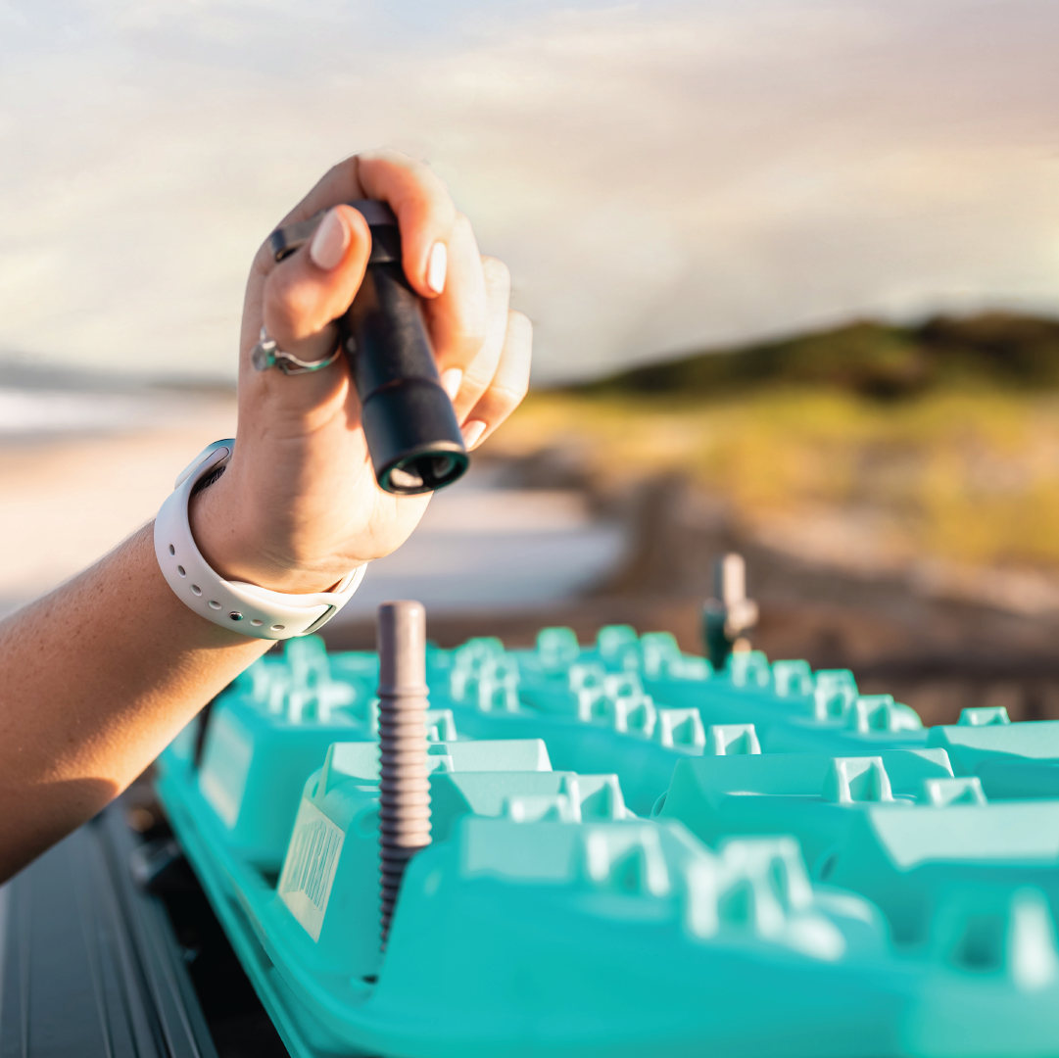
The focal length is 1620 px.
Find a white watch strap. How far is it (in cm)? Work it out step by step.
Position in the image: (233, 593)
Edge pixels: (161, 506), (308, 634)
Size in pixels = √((308 - 161)² + (634 - 506)²) = 195 px
Actual size ≈ 7.0 cm
Depth = focal length × actual size / size in pixels = 1620 × 7.0 / 195 = 58.2 cm
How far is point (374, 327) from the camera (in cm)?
47.1
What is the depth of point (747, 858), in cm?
39.9
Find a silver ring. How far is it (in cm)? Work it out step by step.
Position in the image: (285, 360)
Edge pixels: (250, 353), (329, 365)
Size in pixels = √((329 - 250)² + (365 - 353)²) = 80 px
Actual size ≈ 2.5 cm
Depth = focal length × actual size / size in pixels = 1620 × 2.5 / 80 = 50.6 cm
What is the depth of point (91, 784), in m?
0.620
